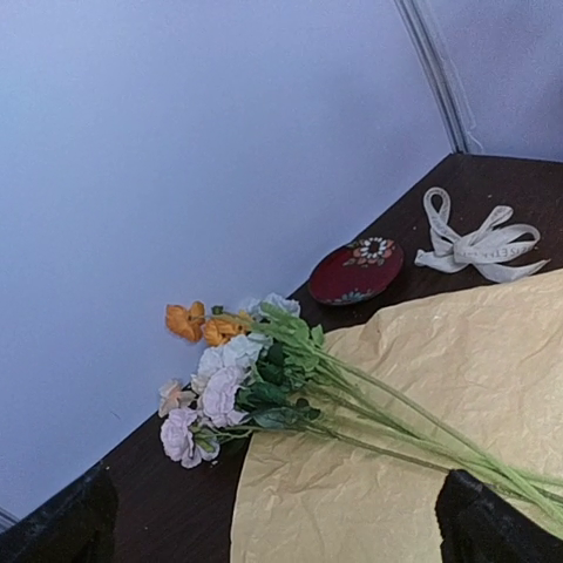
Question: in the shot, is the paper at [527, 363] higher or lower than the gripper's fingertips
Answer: higher

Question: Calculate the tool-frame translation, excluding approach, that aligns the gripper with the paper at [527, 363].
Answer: right 25.4 centimetres, then down 11.8 centimetres

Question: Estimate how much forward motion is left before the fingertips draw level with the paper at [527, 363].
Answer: about 22.1 centimetres

